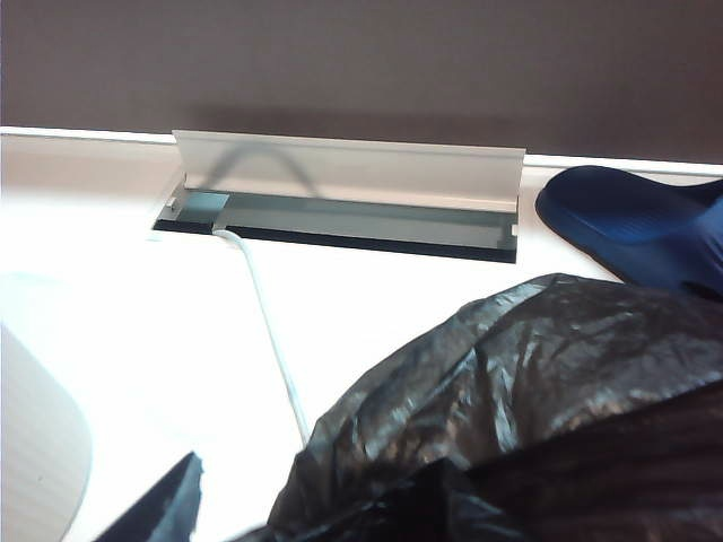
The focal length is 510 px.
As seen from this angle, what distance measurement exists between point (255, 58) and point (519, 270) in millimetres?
326

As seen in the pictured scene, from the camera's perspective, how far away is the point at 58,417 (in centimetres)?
34.6

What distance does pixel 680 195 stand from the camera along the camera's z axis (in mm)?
460

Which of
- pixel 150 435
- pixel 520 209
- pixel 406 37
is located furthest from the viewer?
pixel 520 209

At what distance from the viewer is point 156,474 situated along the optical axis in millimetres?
379

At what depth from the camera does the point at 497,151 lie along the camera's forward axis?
1.645ft

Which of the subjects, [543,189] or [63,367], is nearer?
[63,367]

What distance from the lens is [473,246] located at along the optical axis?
497mm

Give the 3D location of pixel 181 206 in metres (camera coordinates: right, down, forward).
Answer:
(-0.207, -0.070, 0.570)

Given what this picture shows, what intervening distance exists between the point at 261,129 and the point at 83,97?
0.695ft

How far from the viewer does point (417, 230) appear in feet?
1.696

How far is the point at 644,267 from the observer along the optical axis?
427 mm

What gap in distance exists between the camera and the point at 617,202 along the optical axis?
0.471m

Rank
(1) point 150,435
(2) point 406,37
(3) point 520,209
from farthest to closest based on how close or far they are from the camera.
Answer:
(3) point 520,209 → (2) point 406,37 → (1) point 150,435

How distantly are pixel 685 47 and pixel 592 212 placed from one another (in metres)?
0.149

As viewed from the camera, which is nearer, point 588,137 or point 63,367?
point 63,367

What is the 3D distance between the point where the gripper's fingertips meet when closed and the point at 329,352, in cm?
34.0

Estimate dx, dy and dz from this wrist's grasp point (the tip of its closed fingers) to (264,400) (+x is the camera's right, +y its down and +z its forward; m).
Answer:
(-0.073, 0.067, 0.314)

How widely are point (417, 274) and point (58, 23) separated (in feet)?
1.446

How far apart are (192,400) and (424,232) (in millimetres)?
264

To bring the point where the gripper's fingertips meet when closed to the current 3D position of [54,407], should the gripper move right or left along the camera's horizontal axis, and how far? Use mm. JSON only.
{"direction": "left", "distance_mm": 201}

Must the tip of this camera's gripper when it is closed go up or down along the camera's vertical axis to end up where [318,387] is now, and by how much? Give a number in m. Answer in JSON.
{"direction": "down", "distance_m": 0.058}

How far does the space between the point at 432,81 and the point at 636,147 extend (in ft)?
0.684

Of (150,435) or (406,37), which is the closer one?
(150,435)

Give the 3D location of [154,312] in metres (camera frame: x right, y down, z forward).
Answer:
(-0.198, 0.040, 0.476)

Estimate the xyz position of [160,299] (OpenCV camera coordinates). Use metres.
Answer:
(-0.195, 0.029, 0.485)

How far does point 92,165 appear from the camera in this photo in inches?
24.82
